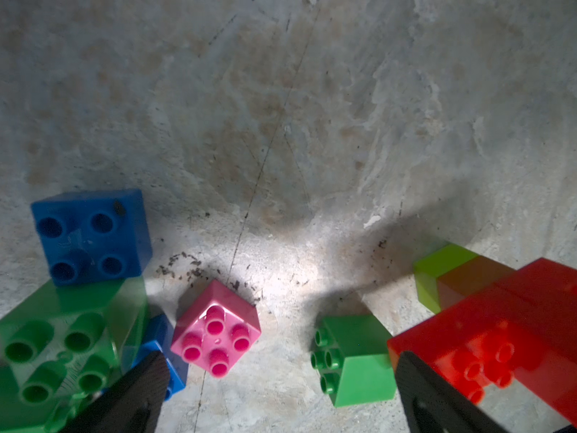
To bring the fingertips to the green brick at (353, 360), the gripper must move 0.04m right, 0.03m down and 0.02m forward.
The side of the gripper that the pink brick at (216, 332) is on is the left.
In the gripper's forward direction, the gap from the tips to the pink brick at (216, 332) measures 0.02m.
